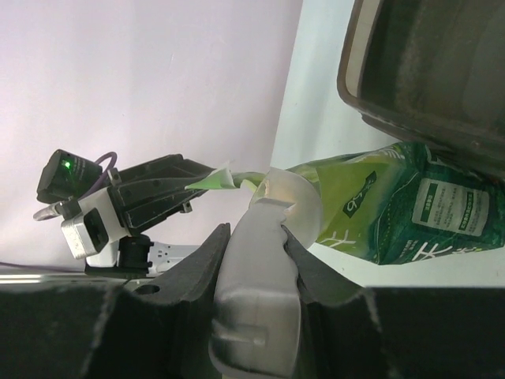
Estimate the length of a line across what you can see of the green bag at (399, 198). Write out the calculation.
True size ≈ 12.3 cm
Edges: (391, 145), (409, 262)
Size in pixels = √((409 − 391)² + (262 − 145)²) = 118 px
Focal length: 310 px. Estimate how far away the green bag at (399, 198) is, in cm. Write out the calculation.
Distance = focal length × true size / size in pixels = 310 × 12.3 / 118 = 32.3 cm
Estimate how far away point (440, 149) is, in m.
0.301
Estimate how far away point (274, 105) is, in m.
0.973
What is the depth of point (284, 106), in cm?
91.8
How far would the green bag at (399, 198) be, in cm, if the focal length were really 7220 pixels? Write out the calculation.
Distance = focal length × true size / size in pixels = 7220 × 12.3 / 118 = 752.6 cm
